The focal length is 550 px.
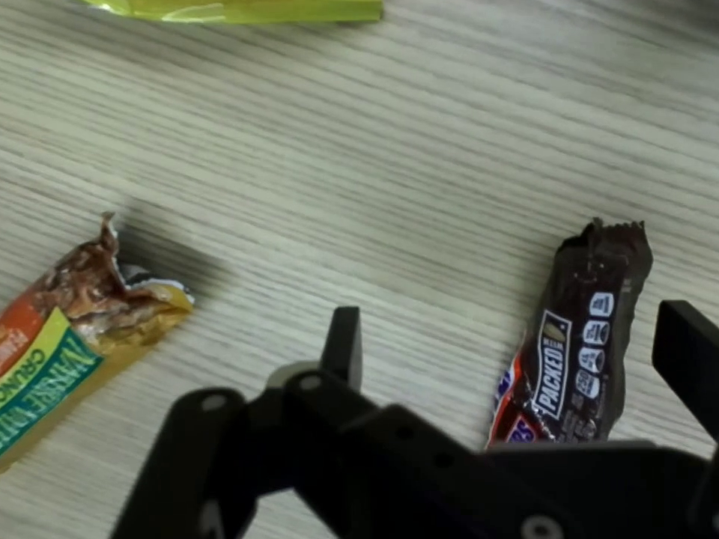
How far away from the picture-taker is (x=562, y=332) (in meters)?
0.162

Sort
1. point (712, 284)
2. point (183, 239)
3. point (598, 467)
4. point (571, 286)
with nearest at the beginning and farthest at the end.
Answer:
point (598, 467) → point (571, 286) → point (712, 284) → point (183, 239)

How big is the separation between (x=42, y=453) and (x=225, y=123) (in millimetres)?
155

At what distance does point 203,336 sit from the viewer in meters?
0.214

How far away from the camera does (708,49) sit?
165 mm

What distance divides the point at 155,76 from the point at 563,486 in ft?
0.609

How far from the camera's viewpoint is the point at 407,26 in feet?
0.593

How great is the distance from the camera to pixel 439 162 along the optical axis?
187mm

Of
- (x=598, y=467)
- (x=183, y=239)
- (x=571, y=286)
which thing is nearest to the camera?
(x=598, y=467)

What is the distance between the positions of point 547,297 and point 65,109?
0.182 metres

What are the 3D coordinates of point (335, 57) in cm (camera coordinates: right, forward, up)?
(-0.8, 18.7, 7.2)

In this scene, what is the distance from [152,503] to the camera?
3.29 inches

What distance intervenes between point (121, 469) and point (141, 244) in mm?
93

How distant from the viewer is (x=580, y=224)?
0.595 ft

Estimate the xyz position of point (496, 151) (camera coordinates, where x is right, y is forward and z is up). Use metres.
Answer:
(0.047, 0.183, 0.040)

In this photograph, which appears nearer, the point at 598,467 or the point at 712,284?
the point at 598,467

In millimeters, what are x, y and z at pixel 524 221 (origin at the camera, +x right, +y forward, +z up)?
(57, 185, 17)

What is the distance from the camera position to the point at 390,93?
0.185 m

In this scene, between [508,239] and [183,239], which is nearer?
[508,239]

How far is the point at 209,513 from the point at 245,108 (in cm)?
14.6

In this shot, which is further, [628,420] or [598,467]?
[628,420]

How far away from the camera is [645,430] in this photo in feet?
0.624

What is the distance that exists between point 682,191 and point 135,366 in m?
0.210
